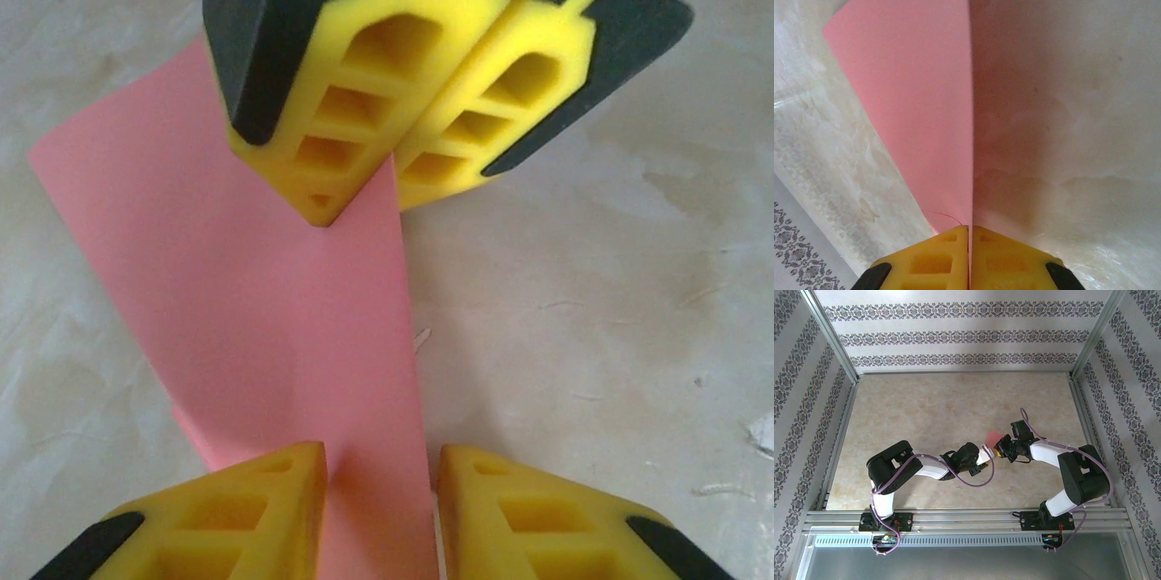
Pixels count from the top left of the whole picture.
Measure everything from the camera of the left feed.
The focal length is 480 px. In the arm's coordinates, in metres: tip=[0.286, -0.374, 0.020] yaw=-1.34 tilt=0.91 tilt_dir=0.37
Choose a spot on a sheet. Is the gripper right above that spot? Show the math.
Sheet: pixel (243, 278)
Where the gripper would land: (382, 467)
Offset right in the image ≈ -0.037 m
Offset up in the image ≈ 0.047 m
Image right, in the arm's axes = (cos(yaw), sin(yaw)) = (cos(-1.34), sin(-1.34)) = (0.229, -0.973)
Image up, in the arm's axes = (-sin(yaw), cos(yaw)) = (0.973, 0.229)
Move = offset right × image right + offset up × image up = -0.037 × (0.229, -0.973) + 0.047 × (0.973, 0.229) = (0.037, 0.047) m
Target = tip + move = (0.286, -0.374) + (0.037, 0.047) = (0.323, -0.327) m
Length of the move = √(0.037² + 0.047²) = 0.060 m
Lined up (within 0.02 m)? 0.060 ≥ 0.02, so no
